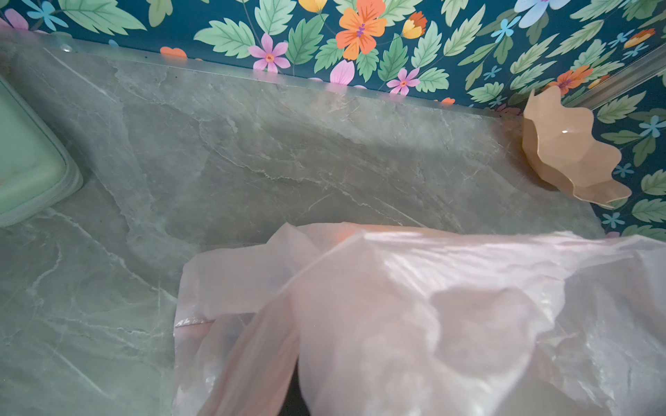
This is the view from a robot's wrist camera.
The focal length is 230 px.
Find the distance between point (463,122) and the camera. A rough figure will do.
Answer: 18 in
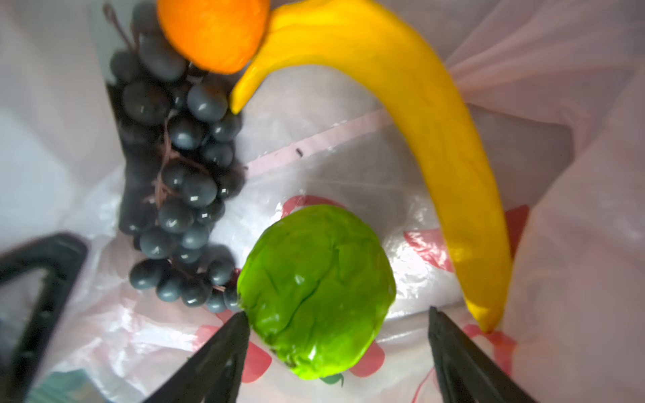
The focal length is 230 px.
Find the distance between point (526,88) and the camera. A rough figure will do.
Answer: 4 in
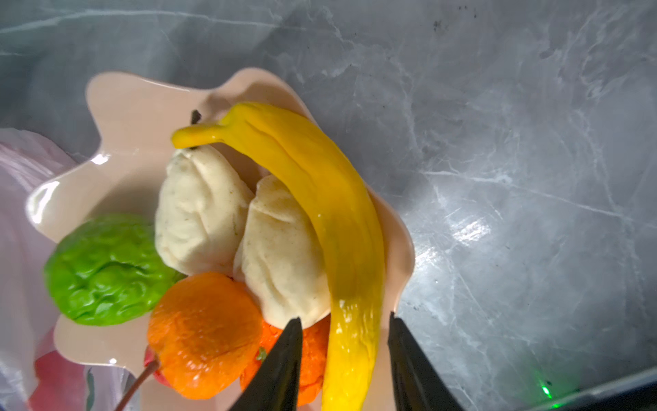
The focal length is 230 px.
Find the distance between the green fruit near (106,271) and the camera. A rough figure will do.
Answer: 5 in
